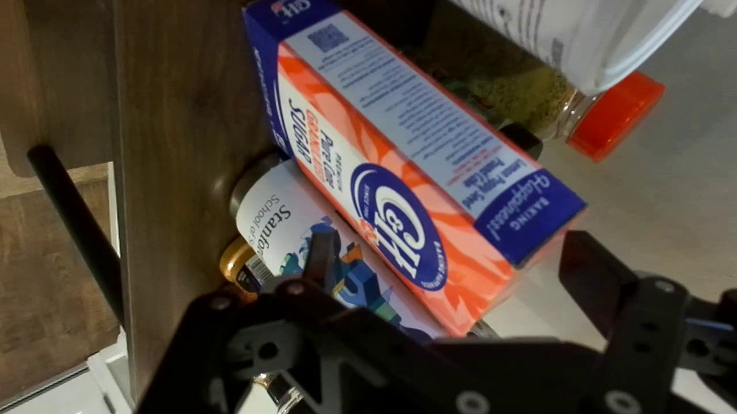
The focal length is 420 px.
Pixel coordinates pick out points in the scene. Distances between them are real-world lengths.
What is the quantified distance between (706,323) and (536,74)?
0.182 meters

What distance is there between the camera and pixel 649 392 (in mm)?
72

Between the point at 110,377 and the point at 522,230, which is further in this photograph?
the point at 110,377

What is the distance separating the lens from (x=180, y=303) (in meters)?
0.333

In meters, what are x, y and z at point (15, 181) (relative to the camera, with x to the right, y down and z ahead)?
(-1.090, -0.081, 1.295)

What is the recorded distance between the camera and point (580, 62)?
0.126m

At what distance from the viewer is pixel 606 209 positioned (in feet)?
1.487

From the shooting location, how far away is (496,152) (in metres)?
0.162

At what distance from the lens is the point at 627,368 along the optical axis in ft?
0.255

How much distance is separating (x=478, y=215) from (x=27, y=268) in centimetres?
192.4

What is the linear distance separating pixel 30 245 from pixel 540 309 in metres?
1.710

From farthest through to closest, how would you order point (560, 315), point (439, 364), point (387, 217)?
1. point (560, 315)
2. point (387, 217)
3. point (439, 364)

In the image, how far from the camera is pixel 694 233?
0.407 metres

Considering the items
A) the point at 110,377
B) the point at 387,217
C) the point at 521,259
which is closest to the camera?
the point at 521,259

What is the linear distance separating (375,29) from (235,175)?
0.131m

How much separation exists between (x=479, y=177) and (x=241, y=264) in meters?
0.216

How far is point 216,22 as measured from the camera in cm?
19.4

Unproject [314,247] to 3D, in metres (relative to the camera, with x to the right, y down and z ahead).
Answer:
(-0.019, 0.013, 0.141)

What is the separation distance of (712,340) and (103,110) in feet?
2.125

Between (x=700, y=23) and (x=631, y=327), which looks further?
(x=700, y=23)

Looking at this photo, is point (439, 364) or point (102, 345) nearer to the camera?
point (439, 364)

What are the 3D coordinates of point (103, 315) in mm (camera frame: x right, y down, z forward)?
(-1283, 520, 2029)

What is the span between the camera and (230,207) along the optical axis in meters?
0.284
